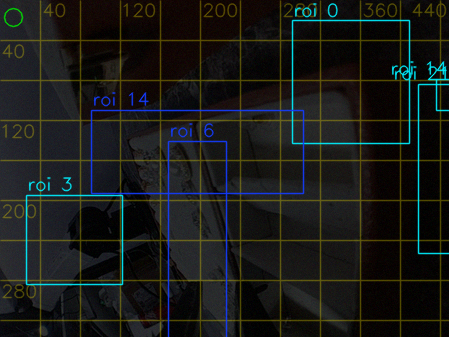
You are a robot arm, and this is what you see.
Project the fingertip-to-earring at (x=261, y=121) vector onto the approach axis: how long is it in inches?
0.3 in
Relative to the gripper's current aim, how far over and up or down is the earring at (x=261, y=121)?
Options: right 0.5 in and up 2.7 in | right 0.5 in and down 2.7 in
right 0.5 in and up 2.7 in
